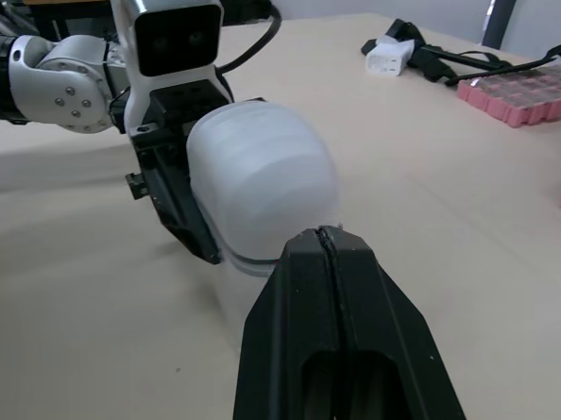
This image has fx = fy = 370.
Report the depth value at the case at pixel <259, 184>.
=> 116 mm
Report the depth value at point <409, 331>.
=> 63 mm
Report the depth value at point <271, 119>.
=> 133 mm
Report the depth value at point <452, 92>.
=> 451 mm
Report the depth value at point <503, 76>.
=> 434 mm
